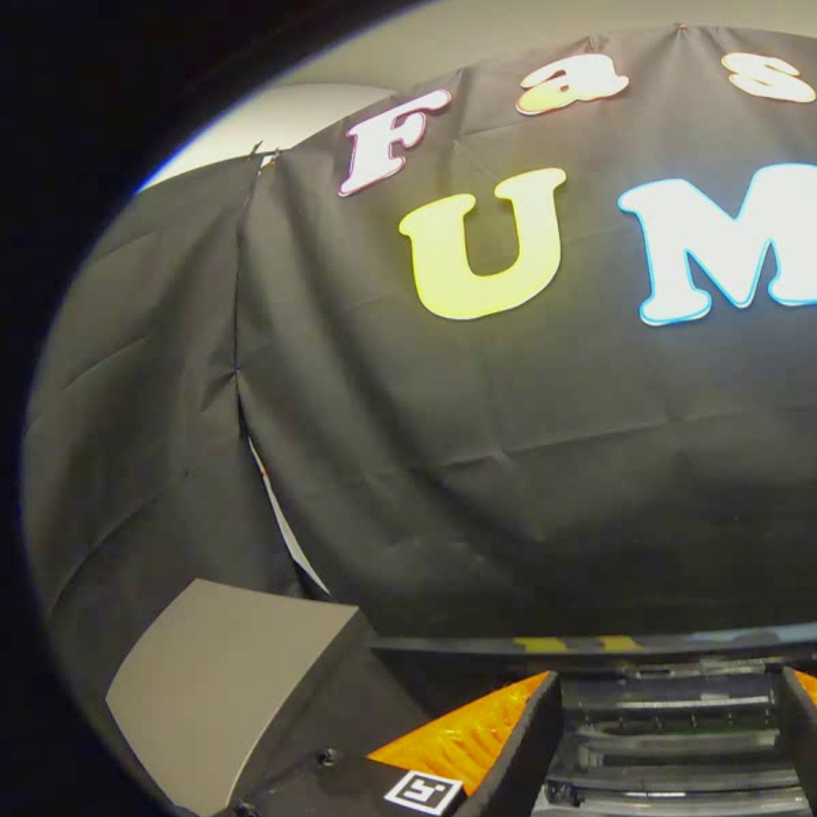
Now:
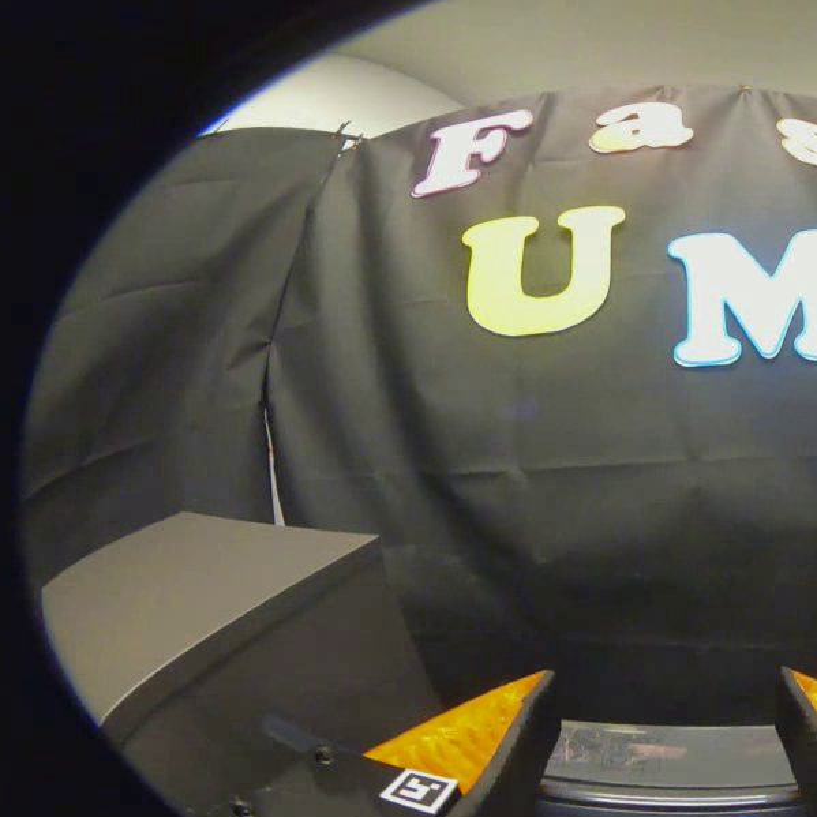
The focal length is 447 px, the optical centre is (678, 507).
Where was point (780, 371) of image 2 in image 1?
[756, 320]
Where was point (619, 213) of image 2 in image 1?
[559, 174]
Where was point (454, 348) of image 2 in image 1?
[415, 341]
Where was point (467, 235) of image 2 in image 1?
[403, 224]
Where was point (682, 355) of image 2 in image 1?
[649, 314]
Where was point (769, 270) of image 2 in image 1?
[732, 213]
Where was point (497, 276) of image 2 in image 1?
[442, 260]
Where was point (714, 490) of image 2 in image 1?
[701, 451]
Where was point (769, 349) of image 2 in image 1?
[742, 298]
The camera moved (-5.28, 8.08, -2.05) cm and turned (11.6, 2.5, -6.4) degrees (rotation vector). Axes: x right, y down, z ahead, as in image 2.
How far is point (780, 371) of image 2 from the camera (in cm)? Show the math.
In image 1: (756, 320)
Lens distortion: too large to triangulate
Depth by eye ≈ 72.1 cm
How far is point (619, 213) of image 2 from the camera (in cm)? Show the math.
In image 1: (559, 174)
Lens distortion: too large to triangulate
Depth by eye ≈ 68.4 cm
